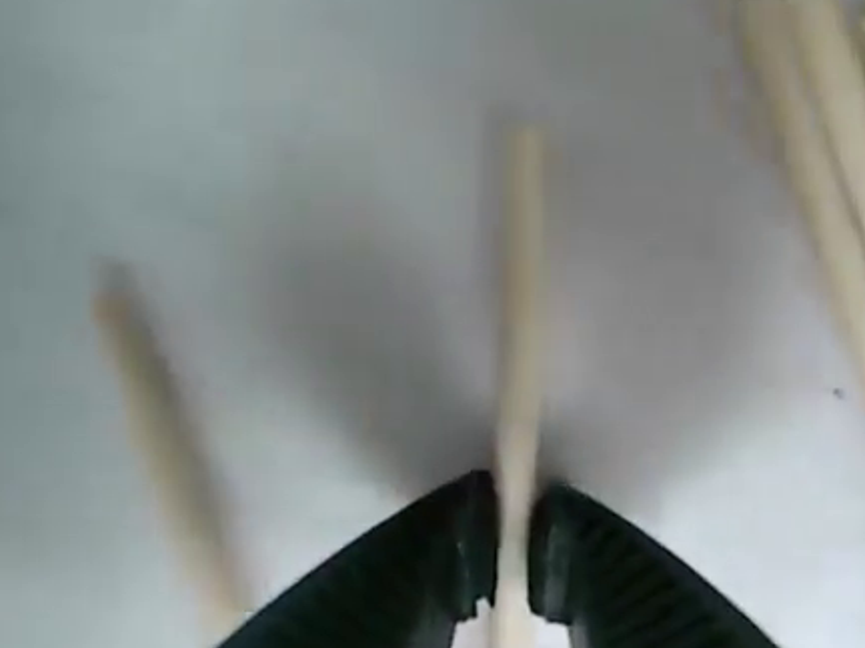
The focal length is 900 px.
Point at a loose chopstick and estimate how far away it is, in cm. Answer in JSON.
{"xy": [167, 437], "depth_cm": 14.8}
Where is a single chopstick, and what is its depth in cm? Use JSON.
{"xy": [521, 297], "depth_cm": 13.9}
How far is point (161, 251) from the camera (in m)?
0.137
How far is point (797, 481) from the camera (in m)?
0.148
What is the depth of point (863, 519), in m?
0.150
